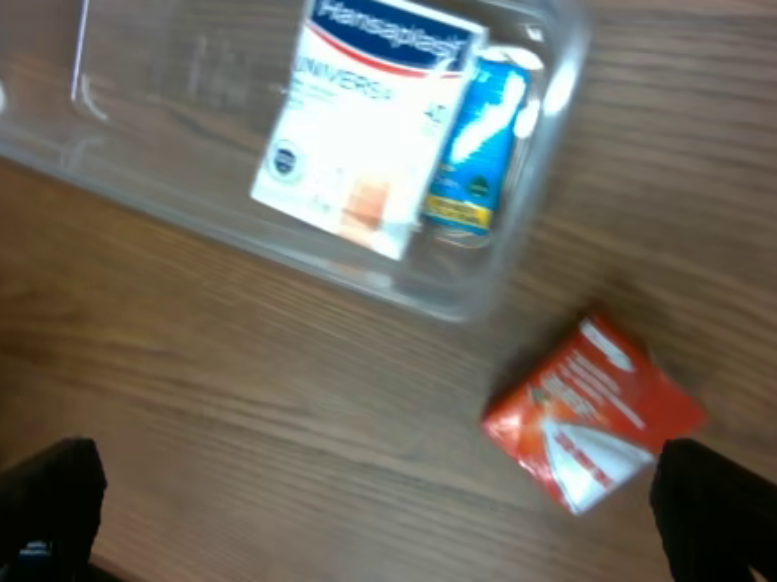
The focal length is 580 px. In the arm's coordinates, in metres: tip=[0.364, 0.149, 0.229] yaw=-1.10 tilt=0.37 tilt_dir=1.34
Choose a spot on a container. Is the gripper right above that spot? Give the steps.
Container: at (99, 66)
Spot straight below the gripper: (495, 243)
Error right in the picture: about -0.260 m
Error up in the picture: about 0.103 m
Picture right, in the arm's axes = (cos(yaw), sin(yaw)) = (cos(-1.10), sin(-1.10)) = (0.454, -0.891)
Picture up, in the arm's axes = (-sin(yaw), cos(yaw)) = (0.891, 0.454)
Move = error right * picture right + error up * picture up = -0.260 * (0.454, -0.891) + 0.103 * (0.891, 0.454) = (-0.026, 0.278) m
New position = tip + move = (0.364, 0.149) + (-0.026, 0.278) = (0.338, 0.427) m
Distance to move = sqrt((-0.026)^2 + 0.278^2) = 0.279 m
Lined up (within 0.02 m)? 0.279 >= 0.02, so no
